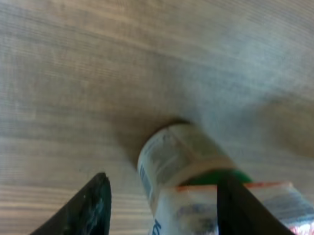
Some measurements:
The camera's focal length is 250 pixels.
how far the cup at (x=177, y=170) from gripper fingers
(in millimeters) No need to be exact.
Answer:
Approximately 59 mm.
